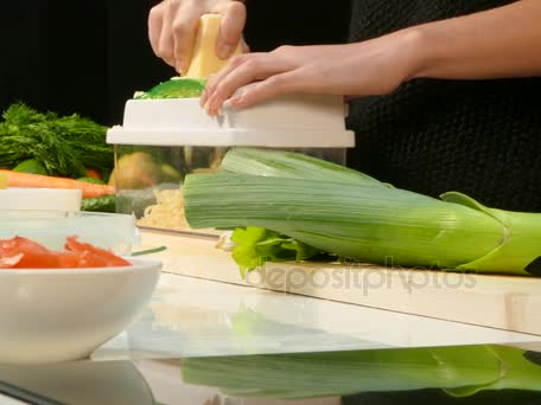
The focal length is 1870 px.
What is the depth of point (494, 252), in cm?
142.7
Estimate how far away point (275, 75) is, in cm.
168.3
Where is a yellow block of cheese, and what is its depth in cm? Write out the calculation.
Location: (207, 49)
Edge pixels: (201, 78), (212, 14)
Apparent size = sqrt((212 - 201)^2 + (78 - 14)^2) = 65 px
True size ≈ 6.5 cm
Depth = focal length * true size / apparent size = 1870 * 6.5 / 65 = 187.0 cm
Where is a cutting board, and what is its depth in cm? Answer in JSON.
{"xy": [415, 290], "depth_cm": 137.6}
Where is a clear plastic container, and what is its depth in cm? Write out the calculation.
Location: (207, 142)
Edge pixels: (114, 171), (344, 111)
Apparent size = sqrt((344 - 114)^2 + (171 - 111)^2) = 238 px
True size ≈ 22.3 cm
Depth = focal length * true size / apparent size = 1870 * 22.3 / 238 = 175.2 cm
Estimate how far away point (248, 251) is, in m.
1.50
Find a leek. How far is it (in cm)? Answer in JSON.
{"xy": [394, 223], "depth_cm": 147.3}
